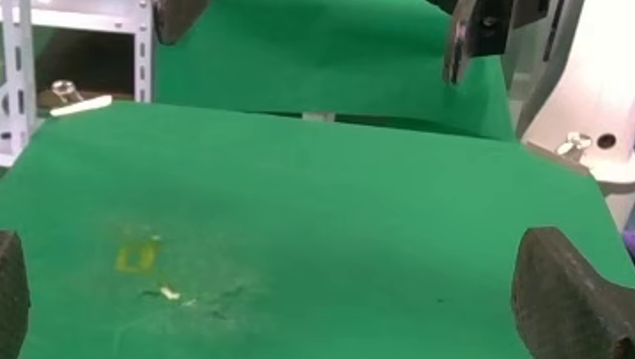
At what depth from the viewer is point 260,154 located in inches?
31.94

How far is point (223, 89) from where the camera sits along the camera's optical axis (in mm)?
1350

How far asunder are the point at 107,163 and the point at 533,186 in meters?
0.437

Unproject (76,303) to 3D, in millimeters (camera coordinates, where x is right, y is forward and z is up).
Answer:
(-188, 580, -97)

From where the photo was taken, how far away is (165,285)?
0.615 m

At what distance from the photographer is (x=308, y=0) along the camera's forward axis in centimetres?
128.0

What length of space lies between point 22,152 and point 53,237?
0.503 ft

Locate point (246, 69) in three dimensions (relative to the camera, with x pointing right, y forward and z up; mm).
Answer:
(-127, 1335, 189)

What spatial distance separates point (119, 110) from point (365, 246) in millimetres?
338

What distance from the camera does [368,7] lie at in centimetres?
129.2

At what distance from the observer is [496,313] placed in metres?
0.644

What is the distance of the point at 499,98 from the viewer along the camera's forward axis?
1.319m

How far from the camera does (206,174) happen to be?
766 millimetres

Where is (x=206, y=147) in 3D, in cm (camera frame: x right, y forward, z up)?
(-12.0, 81.1, 3.3)

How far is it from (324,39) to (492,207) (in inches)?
24.31

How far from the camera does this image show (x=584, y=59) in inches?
68.95

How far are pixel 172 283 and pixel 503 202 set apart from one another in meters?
0.351
